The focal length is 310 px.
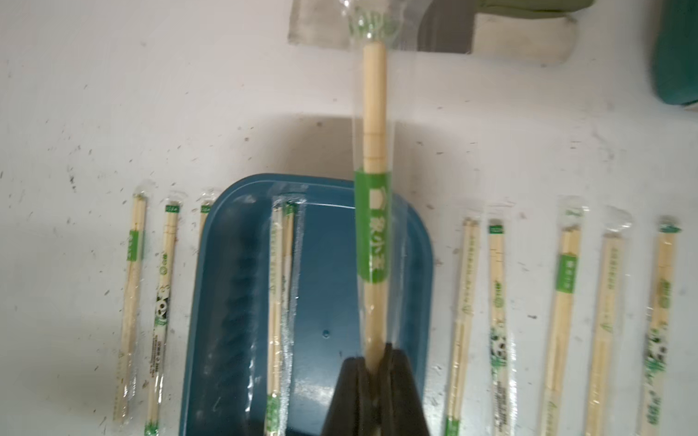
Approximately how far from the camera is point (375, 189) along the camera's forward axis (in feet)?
0.262

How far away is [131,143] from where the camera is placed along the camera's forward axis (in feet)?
1.025

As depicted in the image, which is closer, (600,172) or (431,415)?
(600,172)

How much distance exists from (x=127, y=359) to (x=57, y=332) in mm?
83

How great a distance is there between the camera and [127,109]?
313 millimetres

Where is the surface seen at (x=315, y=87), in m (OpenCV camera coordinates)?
(-0.029, -0.109, 0.274)

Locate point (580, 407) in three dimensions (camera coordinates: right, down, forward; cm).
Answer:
(17.8, 13.6, 23.6)

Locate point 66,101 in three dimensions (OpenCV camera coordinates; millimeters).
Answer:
(-283, -111, 327)

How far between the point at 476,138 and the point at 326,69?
14.1cm

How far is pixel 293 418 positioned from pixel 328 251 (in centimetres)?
13.6

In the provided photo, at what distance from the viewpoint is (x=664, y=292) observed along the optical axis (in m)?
0.222

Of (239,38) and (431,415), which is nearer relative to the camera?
(431,415)

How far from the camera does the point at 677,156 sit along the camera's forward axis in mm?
219

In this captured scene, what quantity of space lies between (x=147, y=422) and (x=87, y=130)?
0.266 m

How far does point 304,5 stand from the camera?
269 millimetres

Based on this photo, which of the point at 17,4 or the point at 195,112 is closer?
the point at 195,112

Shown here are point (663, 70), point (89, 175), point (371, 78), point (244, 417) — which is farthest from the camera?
point (89, 175)

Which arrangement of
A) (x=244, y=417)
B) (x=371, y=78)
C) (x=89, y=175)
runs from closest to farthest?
(x=371, y=78), (x=244, y=417), (x=89, y=175)

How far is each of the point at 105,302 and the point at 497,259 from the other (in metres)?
0.360

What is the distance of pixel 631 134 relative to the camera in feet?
0.736

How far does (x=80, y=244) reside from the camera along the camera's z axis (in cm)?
32.4

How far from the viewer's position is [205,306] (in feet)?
0.754

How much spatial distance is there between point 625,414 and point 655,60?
253 mm
